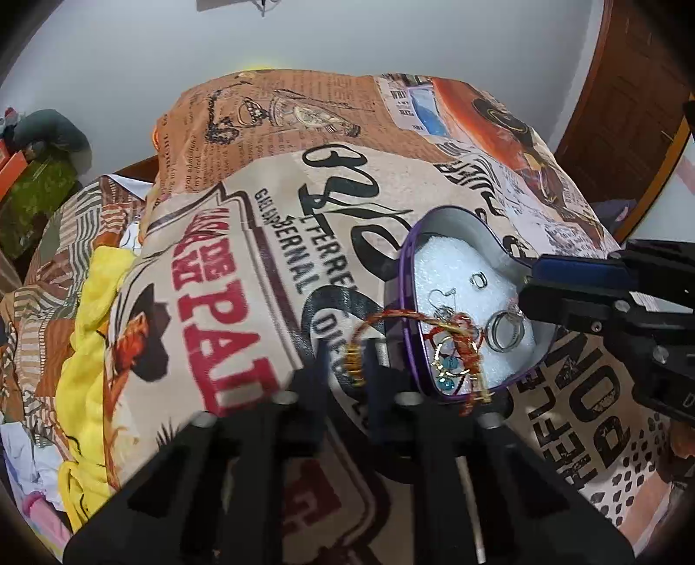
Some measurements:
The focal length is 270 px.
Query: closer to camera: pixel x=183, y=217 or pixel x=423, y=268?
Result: pixel x=423, y=268
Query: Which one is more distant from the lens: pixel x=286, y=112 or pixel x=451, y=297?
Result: pixel x=286, y=112
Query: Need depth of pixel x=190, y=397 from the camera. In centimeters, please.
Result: 9.2
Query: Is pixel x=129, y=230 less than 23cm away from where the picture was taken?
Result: nope
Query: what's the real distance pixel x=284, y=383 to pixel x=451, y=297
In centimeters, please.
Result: 9.0
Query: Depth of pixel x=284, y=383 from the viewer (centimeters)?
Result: 11.1
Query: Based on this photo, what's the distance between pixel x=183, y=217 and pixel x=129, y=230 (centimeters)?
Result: 23.7
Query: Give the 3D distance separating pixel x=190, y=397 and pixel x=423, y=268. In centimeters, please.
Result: 12.6
